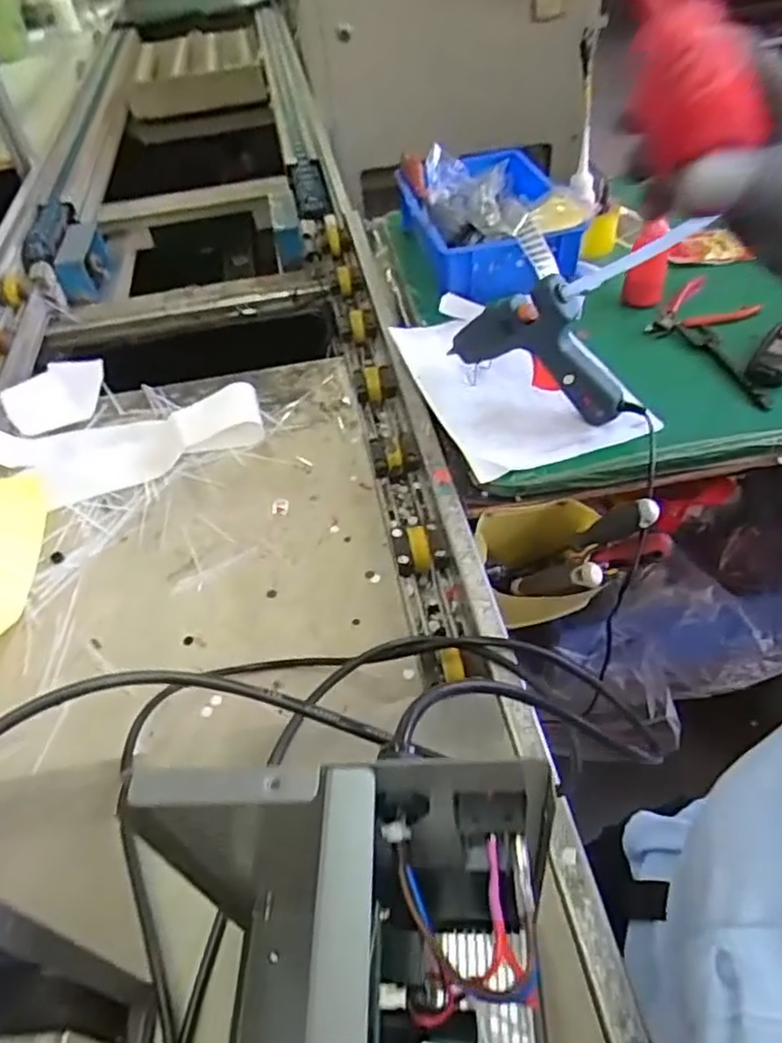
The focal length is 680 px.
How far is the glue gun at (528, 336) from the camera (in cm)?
71.3
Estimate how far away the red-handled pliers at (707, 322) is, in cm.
85.1
